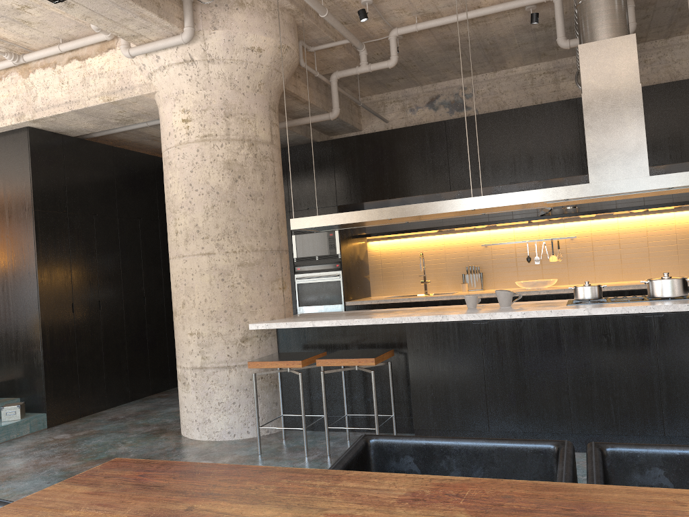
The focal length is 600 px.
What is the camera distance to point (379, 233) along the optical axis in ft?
26.2

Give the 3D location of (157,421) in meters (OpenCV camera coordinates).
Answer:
(-1.83, 1.60, 5.84)

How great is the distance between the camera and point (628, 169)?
4.08 meters

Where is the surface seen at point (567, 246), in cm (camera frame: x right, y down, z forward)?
(280, -16, 749)

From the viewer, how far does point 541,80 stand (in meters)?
7.61

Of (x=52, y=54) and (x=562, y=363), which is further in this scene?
(x=52, y=54)

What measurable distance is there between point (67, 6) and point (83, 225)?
2884 millimetres

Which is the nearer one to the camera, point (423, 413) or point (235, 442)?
point (423, 413)

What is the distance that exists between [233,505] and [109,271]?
19.5 ft

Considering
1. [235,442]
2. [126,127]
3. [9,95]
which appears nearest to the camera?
[235,442]

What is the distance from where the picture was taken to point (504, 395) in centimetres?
412

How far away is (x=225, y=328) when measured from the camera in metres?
4.97

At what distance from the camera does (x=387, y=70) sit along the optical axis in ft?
24.5

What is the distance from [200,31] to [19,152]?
2.56m

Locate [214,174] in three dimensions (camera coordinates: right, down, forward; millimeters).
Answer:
(-1086, -702, 5004)

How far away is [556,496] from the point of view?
4.42 ft

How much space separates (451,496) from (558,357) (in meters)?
2.85

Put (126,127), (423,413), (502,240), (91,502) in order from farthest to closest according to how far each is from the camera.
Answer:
(502,240), (126,127), (423,413), (91,502)

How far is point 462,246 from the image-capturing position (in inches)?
314

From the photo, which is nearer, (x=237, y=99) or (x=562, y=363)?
(x=562, y=363)

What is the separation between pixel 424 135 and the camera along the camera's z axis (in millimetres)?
7135

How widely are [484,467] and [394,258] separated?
21.3 ft

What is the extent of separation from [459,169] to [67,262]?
446 centimetres
